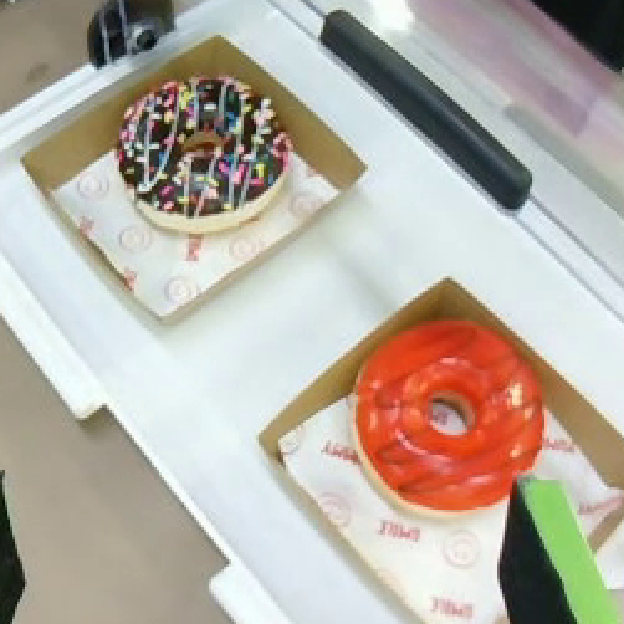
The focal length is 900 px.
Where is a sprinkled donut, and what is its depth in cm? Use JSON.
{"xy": [202, 145], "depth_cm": 47.7}
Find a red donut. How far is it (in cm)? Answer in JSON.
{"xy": [463, 366], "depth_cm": 40.8}
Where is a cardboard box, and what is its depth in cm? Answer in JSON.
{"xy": [612, 456], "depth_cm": 40.2}
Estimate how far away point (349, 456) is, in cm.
41.9
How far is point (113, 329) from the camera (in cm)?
46.0
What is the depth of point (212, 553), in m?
0.410
